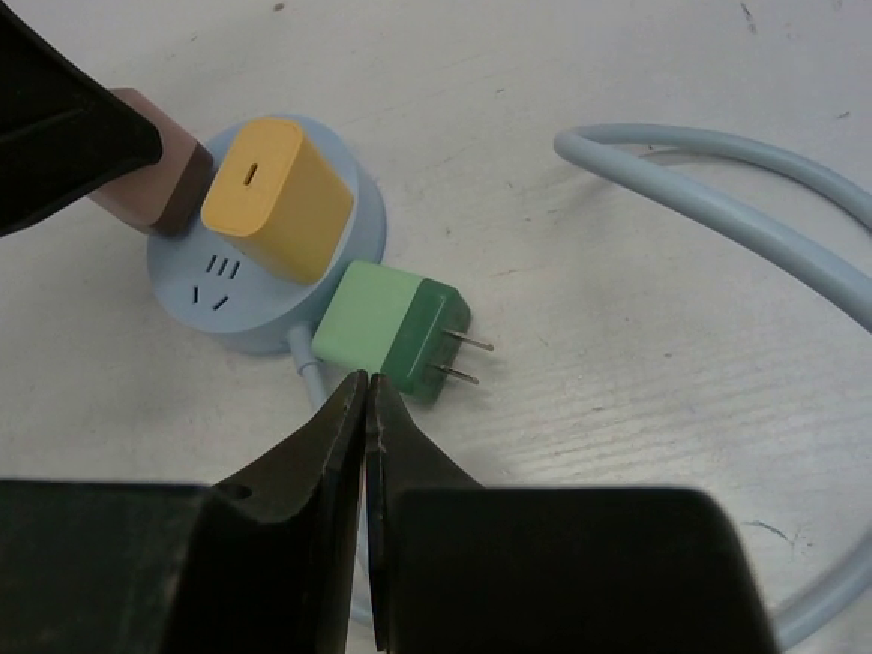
Would the yellow plug @ 279,203 sit on the left once the photo is rotated through 180 degrees? No.
Suppose the picture is drawn on a screen starting at its bottom row. Which shows up first, the yellow plug @ 279,203 or the green plug @ 396,323? The green plug.
